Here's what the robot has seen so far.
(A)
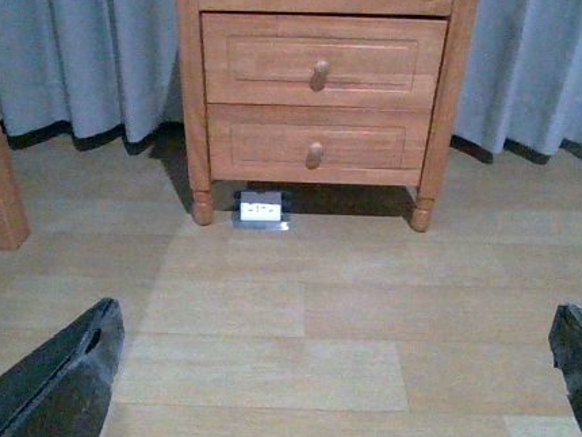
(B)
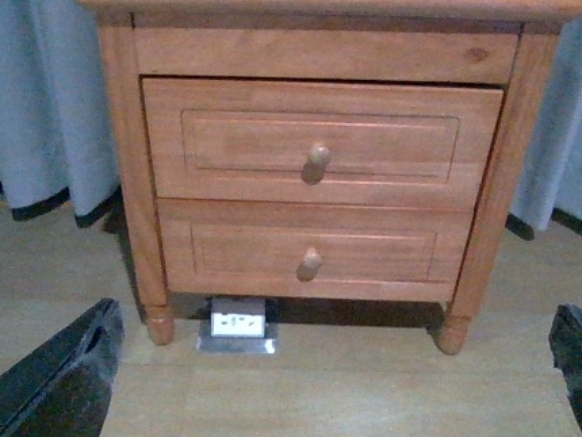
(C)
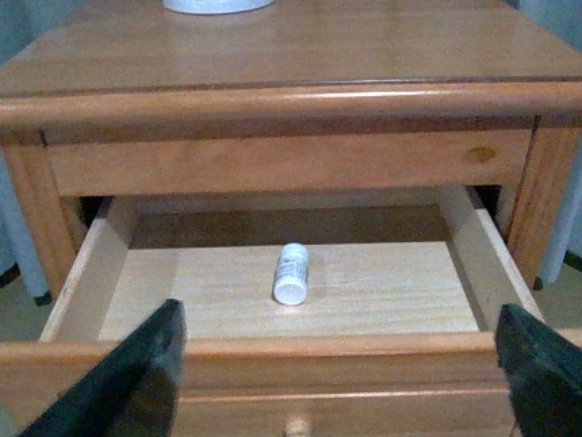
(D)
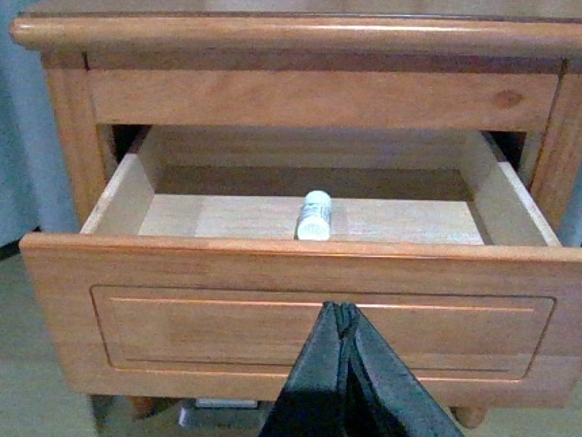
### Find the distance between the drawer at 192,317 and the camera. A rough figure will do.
About 380 millimetres

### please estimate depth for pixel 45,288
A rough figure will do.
About 371 millimetres

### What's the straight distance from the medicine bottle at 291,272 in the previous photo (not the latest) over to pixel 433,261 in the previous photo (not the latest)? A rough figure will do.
About 146 millimetres

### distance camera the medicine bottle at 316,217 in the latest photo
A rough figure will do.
About 505 millimetres

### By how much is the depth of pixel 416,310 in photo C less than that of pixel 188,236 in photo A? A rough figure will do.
523 millimetres

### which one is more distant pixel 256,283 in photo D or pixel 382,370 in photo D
Pixel 256,283 in photo D

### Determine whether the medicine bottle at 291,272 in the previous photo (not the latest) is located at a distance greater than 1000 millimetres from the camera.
No

